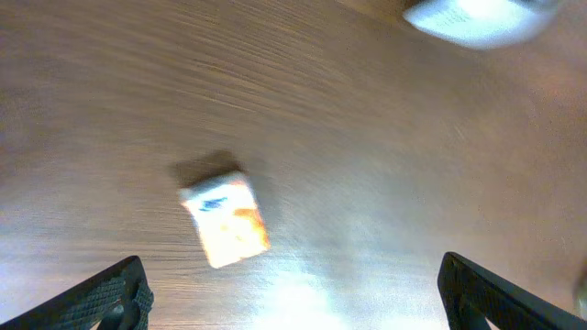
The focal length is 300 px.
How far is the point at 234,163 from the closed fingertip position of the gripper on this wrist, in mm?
182

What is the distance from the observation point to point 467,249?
40.5 cm

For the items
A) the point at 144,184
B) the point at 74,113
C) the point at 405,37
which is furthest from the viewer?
the point at 405,37

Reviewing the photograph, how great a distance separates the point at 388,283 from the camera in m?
0.378

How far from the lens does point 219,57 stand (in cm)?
23.4

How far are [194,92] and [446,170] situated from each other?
0.285 meters

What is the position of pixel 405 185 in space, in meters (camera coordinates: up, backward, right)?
(-0.023, -0.334, 0.126)

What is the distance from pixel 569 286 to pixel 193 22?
715mm

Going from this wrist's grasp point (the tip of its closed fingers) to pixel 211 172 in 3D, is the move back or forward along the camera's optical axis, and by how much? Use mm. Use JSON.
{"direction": "forward", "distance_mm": 167}

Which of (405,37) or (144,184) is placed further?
(405,37)

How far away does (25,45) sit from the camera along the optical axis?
0.643ft

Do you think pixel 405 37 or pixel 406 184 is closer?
pixel 405 37

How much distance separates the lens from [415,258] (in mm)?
378

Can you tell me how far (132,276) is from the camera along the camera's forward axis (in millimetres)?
88

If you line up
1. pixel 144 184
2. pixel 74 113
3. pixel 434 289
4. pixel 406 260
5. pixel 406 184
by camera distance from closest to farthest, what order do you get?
pixel 74 113
pixel 144 184
pixel 406 184
pixel 406 260
pixel 434 289

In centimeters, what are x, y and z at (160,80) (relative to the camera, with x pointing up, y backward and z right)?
(6.5, -22.7, -10.2)

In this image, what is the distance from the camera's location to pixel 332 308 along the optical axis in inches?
14.29

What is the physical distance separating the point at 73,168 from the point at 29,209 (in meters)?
0.047

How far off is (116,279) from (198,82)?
0.607 ft

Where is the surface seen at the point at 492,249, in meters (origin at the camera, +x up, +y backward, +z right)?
(-0.121, -0.422, 0.283)

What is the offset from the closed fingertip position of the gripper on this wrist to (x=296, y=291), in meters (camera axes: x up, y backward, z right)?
(-0.108, -0.241, 0.004)

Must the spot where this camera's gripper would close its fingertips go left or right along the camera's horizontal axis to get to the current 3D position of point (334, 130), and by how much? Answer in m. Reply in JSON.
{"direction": "right", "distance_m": 0.039}

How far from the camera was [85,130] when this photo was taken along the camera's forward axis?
0.729 ft

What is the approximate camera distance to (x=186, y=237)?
0.902ft

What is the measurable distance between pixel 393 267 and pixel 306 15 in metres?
0.303

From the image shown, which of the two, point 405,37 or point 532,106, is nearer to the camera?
point 405,37

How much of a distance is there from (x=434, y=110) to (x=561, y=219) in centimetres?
32.6
